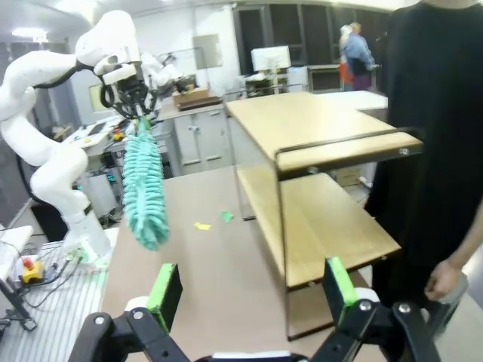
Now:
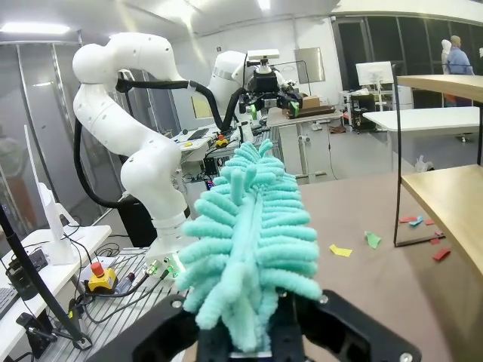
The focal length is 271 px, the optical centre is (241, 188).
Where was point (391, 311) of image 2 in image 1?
[234, 264]
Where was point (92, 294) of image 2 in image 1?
[27, 285]
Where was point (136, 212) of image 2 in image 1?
[47, 210]
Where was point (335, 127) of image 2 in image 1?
hidden
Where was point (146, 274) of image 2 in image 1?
[67, 261]
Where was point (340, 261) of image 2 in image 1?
[202, 233]
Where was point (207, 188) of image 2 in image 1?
[109, 181]
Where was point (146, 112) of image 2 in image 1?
[47, 107]
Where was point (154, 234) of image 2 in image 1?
[65, 228]
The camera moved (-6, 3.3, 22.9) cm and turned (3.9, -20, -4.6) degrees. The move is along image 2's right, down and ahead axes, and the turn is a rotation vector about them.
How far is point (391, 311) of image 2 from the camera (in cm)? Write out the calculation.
Match in image 1: (234, 264)
Lens distortion: too large to triangulate
Depth by eye ≈ 36.3 cm
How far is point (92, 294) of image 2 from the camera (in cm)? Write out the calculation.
Match in image 1: (27, 285)
Lens distortion: too large to triangulate
Depth by eye ≈ 73.8 cm
